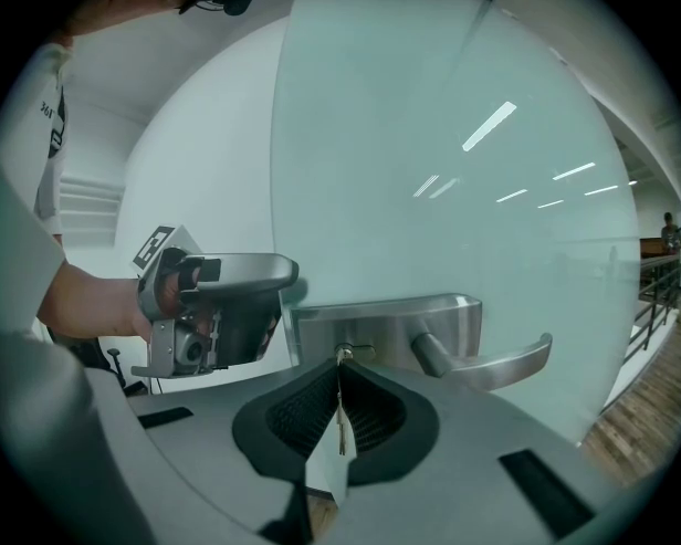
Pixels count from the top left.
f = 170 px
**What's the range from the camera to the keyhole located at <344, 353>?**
13.5cm

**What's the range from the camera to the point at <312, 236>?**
14.8cm

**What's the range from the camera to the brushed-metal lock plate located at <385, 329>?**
13.1cm

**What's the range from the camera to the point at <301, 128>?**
14.3cm

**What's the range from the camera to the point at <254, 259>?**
12.6cm

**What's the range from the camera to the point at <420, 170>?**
13.4cm

